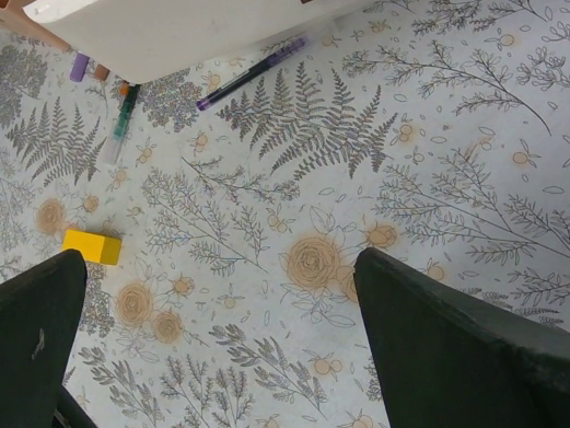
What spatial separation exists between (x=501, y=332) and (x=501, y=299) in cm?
27.1

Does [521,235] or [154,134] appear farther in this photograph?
[154,134]

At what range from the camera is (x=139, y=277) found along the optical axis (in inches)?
16.79

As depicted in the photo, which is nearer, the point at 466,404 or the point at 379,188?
the point at 466,404

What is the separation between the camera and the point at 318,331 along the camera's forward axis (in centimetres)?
36.7

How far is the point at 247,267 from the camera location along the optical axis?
1.294 feet

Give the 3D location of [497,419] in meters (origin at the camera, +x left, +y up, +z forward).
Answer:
(-0.033, -0.032, 0.079)

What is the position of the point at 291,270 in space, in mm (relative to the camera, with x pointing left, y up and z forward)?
(-4, -45, 383)

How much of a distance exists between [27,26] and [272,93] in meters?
0.29

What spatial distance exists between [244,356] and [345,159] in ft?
0.58

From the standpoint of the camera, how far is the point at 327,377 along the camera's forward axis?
0.36m

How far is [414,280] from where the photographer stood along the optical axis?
11.6 cm

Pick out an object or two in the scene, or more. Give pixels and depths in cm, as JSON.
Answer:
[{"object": "green pen", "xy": [126, 113], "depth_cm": 46.0}, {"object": "yellow block", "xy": [92, 245], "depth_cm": 42.0}, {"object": "purple pen", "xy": [251, 73], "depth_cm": 42.2}]

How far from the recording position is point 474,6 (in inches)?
14.77

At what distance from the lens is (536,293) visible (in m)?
0.33

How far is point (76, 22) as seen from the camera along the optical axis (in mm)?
211

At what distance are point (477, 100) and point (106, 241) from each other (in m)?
0.33

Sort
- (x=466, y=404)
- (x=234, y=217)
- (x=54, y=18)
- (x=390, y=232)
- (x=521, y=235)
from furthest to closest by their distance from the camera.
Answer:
(x=234, y=217), (x=390, y=232), (x=521, y=235), (x=54, y=18), (x=466, y=404)
